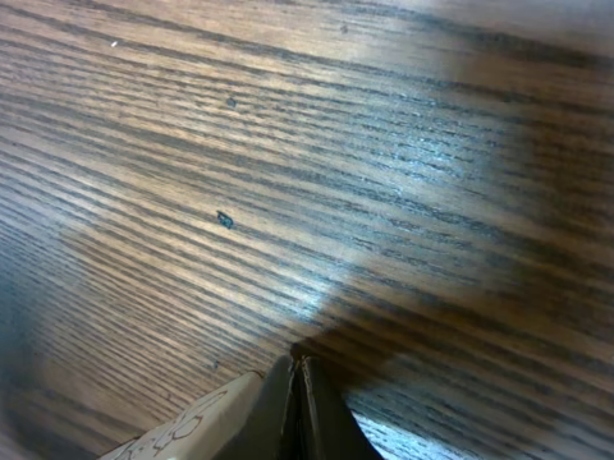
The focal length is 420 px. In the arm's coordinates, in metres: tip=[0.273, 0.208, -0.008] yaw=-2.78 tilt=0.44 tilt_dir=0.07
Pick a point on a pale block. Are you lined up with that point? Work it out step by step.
Pale block: at (191, 432)
Going straight down, the gripper lands at: (301, 370)
Error right in the image ≈ -0.018 m
Error up in the image ≈ -0.008 m
Image right, in the arm's axes = (cos(yaw), sin(yaw)) = (cos(-2.78), sin(-2.78)) = (-0.935, -0.354)
Image up, in the arm's axes = (-sin(yaw), cos(yaw)) = (0.354, -0.935)
Move = error right × image right + error up × image up = -0.018 × (-0.935, -0.354) + (-0.008) × (0.354, -0.935) = (0.014, 0.014) m
New position = tip + move = (0.273, 0.208) + (0.014, 0.014) = (0.287, 0.222) m
Length of the move = √(0.014² + 0.014²) = 0.01980 m
Lined up (within 0.02 m)? 0.01980 < 0.02, so yes
